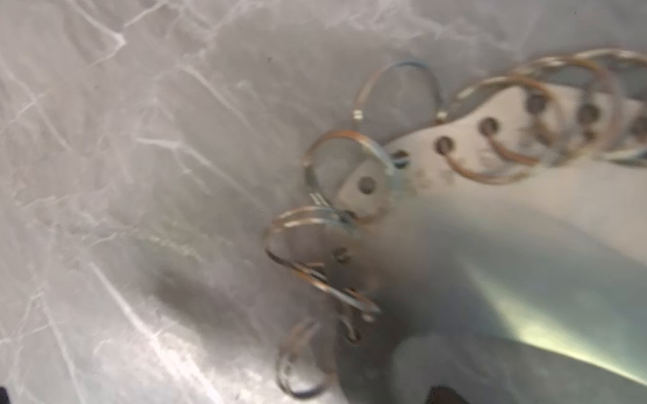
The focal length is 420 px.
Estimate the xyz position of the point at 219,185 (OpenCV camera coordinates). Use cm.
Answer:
(-3.0, -0.4, 11.5)

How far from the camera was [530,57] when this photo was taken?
10.6 centimetres

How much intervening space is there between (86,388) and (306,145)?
10.3cm

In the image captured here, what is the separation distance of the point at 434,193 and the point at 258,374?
0.066m

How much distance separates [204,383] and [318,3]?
4.15 inches

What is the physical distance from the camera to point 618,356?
0.370 ft

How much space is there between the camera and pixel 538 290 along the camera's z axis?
0.112m

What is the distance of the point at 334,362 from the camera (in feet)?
0.388

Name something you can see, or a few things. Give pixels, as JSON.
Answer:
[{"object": "keyring", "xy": [537, 120]}]

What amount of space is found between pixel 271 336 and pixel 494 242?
60mm

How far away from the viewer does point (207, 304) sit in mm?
119

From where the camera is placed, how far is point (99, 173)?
0.385 feet

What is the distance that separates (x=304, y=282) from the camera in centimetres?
11.6

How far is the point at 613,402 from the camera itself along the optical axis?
114 millimetres

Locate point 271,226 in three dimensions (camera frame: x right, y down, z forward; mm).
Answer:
(-15, 6, 115)
